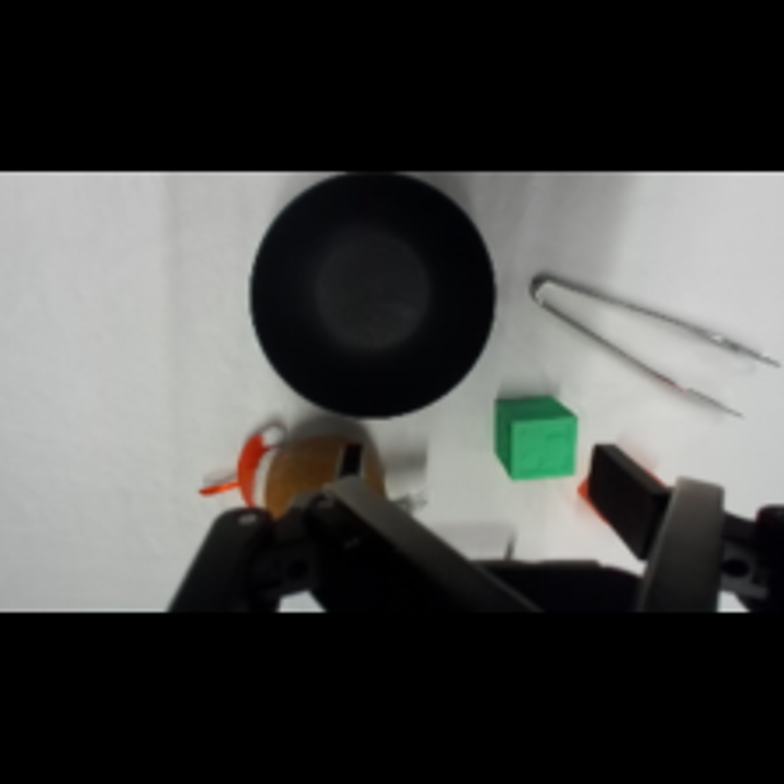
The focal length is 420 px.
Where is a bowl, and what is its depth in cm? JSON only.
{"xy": [372, 295], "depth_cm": 35.6}
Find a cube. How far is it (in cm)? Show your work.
Location: (533, 435)
Opposite edges: (535, 397), (535, 477)
Apparent size = 477 - 397 = 80 px
True size ~ 7.3 cm
Depth = focal length * true size / apparent size = 420 * 7.3 / 80 = 38.3 cm
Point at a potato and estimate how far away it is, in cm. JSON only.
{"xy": [313, 467], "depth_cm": 32.9}
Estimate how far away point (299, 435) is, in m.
0.395
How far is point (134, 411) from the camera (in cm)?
37.7
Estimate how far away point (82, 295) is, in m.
0.345
